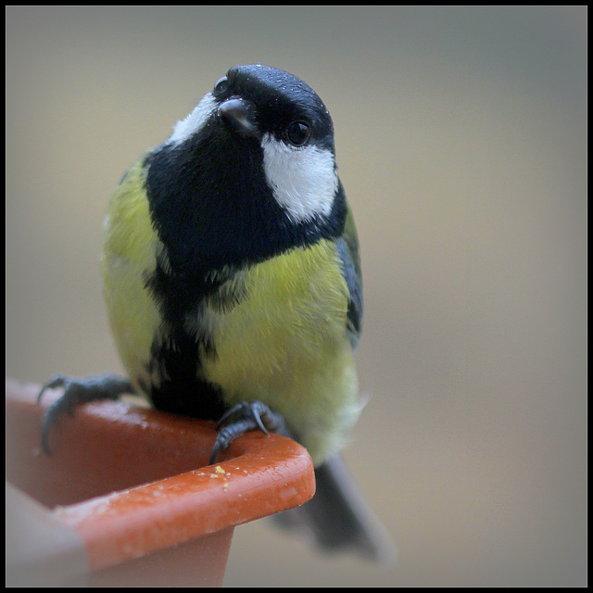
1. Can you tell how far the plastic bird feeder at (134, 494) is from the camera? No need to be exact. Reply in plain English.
The camera is 8 inches from the plastic bird feeder at (134, 494).
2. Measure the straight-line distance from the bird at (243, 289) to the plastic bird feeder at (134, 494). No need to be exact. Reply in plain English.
It comes to 3 inches.
